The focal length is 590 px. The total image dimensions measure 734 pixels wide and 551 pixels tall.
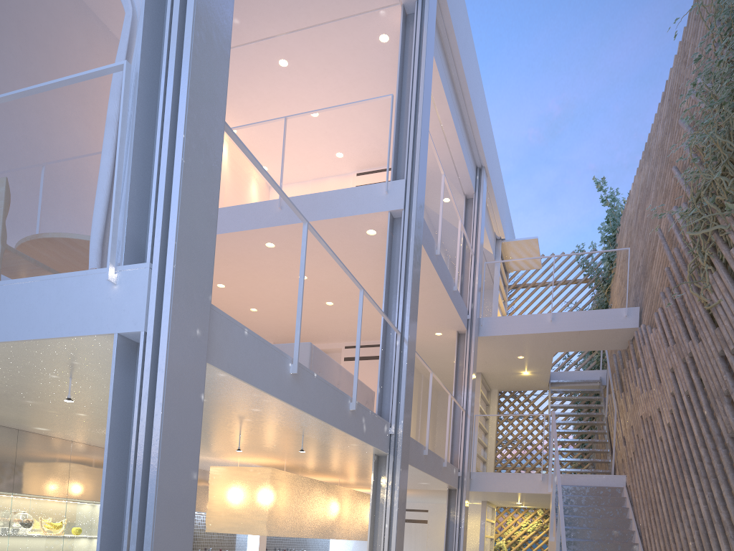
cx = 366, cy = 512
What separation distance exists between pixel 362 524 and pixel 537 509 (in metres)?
2.50

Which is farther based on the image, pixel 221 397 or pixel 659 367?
pixel 659 367

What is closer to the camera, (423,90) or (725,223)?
(725,223)

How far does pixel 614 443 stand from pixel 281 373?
12.9ft

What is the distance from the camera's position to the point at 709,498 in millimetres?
2633

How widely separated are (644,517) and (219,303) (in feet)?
11.6

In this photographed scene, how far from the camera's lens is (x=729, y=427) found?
7.95 ft

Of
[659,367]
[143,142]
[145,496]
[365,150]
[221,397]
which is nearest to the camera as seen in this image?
[145,496]

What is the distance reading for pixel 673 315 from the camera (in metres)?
3.45

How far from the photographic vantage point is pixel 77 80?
4.87ft

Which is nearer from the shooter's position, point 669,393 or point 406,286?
point 406,286

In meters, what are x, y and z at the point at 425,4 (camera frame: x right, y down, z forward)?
(0.32, -2.77, 3.21)

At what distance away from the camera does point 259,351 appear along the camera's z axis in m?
1.86

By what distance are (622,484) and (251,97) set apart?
3.86 m

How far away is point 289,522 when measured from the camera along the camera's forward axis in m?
3.82

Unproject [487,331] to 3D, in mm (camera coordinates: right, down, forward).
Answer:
(1030, -1542, 5028)

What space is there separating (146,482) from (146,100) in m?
0.96

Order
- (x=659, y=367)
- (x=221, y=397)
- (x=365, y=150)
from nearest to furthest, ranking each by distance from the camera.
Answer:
(x=221, y=397) < (x=659, y=367) < (x=365, y=150)

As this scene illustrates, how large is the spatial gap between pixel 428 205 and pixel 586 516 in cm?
306

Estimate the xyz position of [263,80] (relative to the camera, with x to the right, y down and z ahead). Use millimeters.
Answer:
(-681, -2839, 3879)

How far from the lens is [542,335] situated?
4.92 m

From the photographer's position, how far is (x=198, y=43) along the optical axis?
141 centimetres

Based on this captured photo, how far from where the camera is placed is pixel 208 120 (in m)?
1.46
